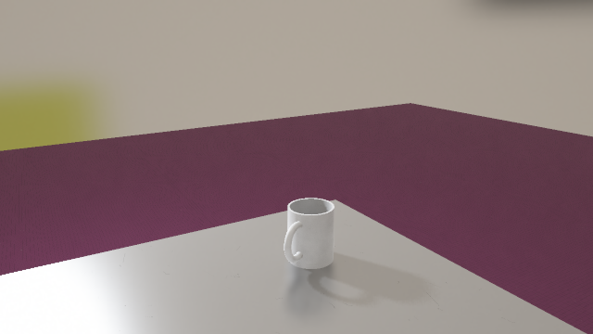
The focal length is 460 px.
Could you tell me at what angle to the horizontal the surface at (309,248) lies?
90 deg
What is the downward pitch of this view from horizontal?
17 deg
